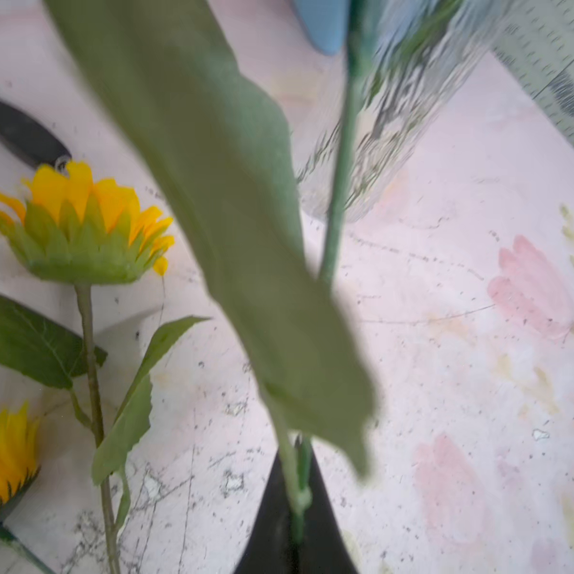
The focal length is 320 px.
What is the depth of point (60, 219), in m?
0.15
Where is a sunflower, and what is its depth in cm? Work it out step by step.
Position in the image: (80, 236)
Edge pixels: (72, 282), (77, 162)
Apparent size = √((77 - 72)² + (282 - 162)²) = 120 px
Actual size ≈ 5.7 cm
Distance = focal length × actual size / apparent size = 320 × 5.7 / 120 = 15.2 cm
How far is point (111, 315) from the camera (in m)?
0.20
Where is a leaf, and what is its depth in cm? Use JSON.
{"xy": [29, 341], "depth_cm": 15.6}
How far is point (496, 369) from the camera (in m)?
0.28
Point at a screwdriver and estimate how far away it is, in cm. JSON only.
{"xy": [29, 140], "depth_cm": 20.2}
